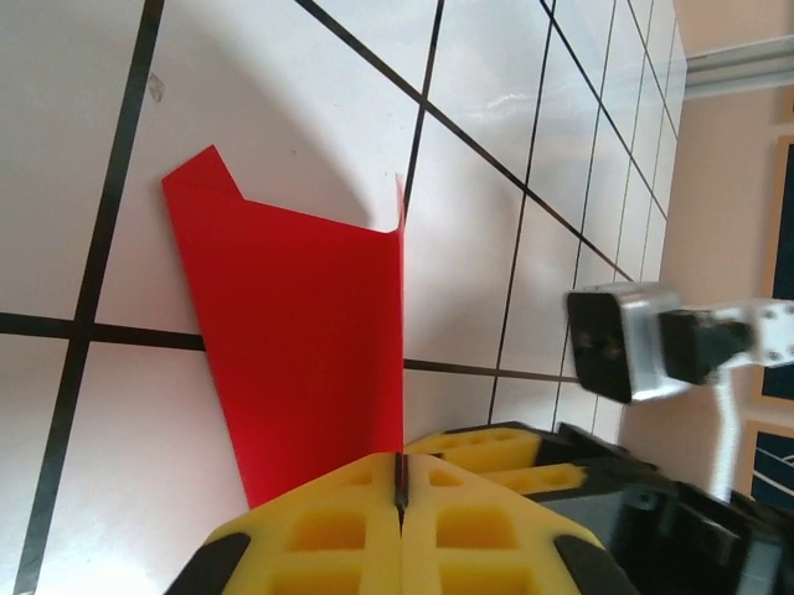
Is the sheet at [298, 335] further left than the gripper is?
yes
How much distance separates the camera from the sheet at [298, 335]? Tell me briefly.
The sheet at [298, 335] lies at roughly 6 inches from the camera.
